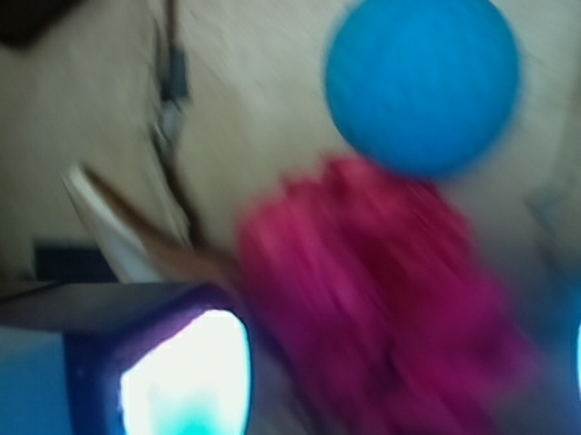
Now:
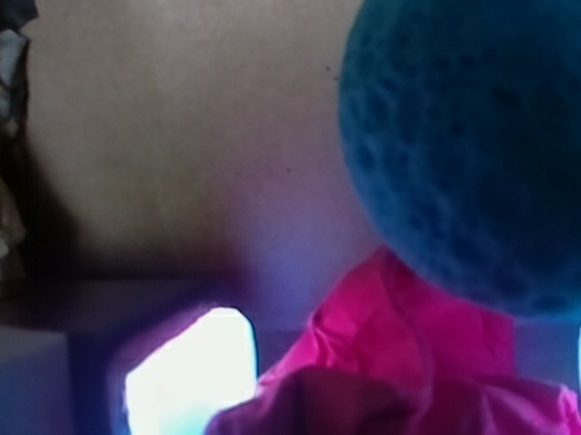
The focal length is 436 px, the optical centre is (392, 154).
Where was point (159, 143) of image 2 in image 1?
[250, 179]
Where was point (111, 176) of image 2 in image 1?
[217, 197]
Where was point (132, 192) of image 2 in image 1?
[228, 207]
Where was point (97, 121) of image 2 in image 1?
[215, 164]
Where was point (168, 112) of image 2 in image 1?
[258, 161]
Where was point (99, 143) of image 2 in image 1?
[213, 177]
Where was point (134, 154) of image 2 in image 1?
[234, 184]
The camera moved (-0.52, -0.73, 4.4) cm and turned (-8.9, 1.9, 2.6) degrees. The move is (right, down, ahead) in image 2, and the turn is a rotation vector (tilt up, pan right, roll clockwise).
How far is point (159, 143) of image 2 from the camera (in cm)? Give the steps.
Match in image 1: (250, 179)
Lens distortion: small
With the camera's turn undone = (250, 179) rotated by (8.9, -1.9, -2.6) degrees = (233, 118)
Parallax in x = 233 - 159 = 74 px
Pixels from centre = 233 - 392 = -159 px
Depth = (focal length * move right - pixels from centre * move ahead) / parallax = (436 * (-0.52) - (-159) * 4.4) / 74 = (-226.72 - (-699.6)) / 74 = 472.88 / 74 = 6.4 cm
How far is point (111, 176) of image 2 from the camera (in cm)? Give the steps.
Match in image 1: (217, 197)
Lens distortion: too large to triangulate
Estimated depth: about 6.3 cm
